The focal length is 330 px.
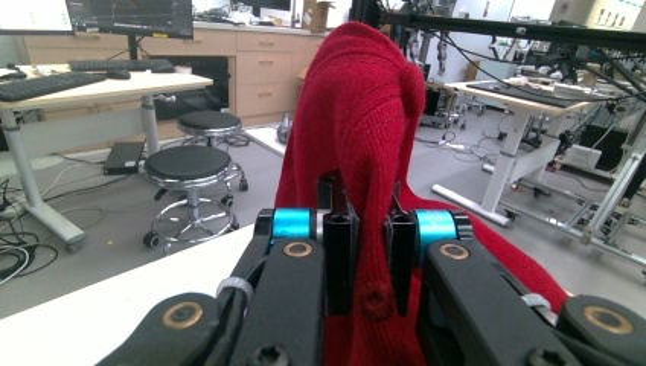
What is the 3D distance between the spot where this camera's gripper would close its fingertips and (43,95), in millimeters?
1389

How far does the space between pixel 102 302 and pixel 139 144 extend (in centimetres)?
215.6

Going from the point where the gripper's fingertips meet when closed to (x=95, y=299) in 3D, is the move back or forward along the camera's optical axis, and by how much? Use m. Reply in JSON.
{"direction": "forward", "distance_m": 0.289}

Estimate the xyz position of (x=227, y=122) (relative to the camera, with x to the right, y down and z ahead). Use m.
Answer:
(-0.487, -0.307, 1.687)

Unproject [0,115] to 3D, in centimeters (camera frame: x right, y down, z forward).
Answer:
(-127.3, -26.7, 129.9)

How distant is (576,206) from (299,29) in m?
2.61

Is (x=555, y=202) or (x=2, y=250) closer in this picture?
(x=2, y=250)

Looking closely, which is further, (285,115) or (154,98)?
(285,115)

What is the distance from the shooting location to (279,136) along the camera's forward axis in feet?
8.87

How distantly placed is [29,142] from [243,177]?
38.32 inches

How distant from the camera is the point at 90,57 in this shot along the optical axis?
2.00 meters

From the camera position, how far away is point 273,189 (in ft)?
6.59

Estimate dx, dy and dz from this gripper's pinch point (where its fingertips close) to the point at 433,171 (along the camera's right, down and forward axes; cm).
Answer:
(84.8, -9.6, 246.0)

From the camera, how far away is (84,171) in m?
1.96

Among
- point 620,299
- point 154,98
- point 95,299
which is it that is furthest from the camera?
point 154,98

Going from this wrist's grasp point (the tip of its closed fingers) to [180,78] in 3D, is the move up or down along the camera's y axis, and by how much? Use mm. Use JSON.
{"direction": "up", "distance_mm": 497}

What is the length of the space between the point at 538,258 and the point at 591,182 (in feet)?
4.84

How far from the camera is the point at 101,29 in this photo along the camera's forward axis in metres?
1.47

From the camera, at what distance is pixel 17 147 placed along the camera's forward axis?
4.497ft

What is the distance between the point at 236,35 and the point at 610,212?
2700mm

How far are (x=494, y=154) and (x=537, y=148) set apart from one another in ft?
3.42

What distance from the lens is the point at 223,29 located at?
2523mm

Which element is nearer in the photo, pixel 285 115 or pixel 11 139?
pixel 11 139

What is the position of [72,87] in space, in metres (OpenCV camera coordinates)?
(-0.920, -0.349, 1.203)

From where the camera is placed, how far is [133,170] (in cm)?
199.2

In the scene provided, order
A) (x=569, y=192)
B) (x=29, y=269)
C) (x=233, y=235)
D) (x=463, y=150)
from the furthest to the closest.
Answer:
(x=463, y=150)
(x=569, y=192)
(x=29, y=269)
(x=233, y=235)

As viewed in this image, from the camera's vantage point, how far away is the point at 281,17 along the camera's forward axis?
3160 mm
